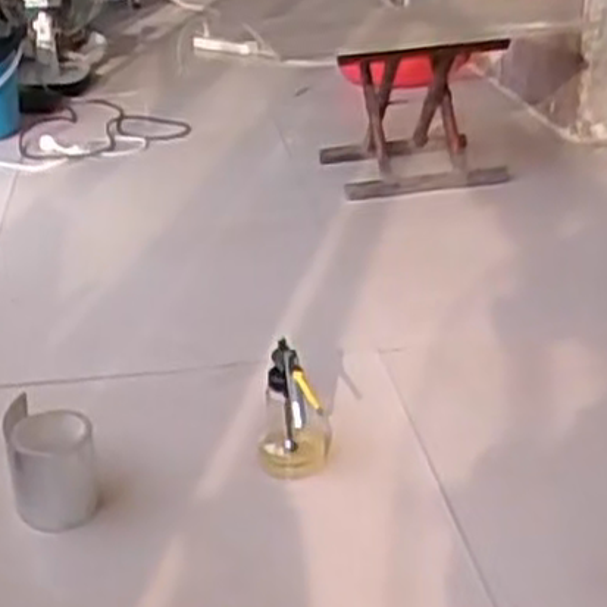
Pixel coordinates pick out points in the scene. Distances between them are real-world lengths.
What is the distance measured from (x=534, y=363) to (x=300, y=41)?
0.841 m

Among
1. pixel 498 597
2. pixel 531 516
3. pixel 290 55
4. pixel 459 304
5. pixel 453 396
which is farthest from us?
pixel 290 55

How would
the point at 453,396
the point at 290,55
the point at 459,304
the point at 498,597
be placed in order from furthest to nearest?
the point at 290,55 > the point at 459,304 > the point at 453,396 > the point at 498,597

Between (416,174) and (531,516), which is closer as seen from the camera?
(531,516)

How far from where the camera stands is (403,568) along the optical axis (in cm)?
109.0

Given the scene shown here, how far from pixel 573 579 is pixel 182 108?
5.952ft

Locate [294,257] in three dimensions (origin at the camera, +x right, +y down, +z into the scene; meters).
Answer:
(-0.016, -0.081, 1.897)

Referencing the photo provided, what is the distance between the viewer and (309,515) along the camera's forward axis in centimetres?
115.8

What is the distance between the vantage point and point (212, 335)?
1787 mm

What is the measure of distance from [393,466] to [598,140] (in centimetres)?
106.9

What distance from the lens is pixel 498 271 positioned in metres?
1.656

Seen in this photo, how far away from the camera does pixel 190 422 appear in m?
1.457

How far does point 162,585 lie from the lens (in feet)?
3.398

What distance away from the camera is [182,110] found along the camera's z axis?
2.620 metres

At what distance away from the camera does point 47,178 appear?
6.881 feet

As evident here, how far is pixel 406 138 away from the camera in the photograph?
80.76 inches

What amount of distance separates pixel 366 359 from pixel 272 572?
1.439 feet

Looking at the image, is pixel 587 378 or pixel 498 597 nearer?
pixel 498 597

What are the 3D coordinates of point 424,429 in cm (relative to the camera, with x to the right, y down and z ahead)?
(14.2, 15.0, 130.2)

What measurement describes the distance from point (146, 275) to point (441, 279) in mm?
520

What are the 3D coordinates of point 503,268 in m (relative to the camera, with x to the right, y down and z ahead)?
(0.303, -0.055, 1.662)

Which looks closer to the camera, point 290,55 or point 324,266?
point 324,266

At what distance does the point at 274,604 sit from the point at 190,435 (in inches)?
18.42
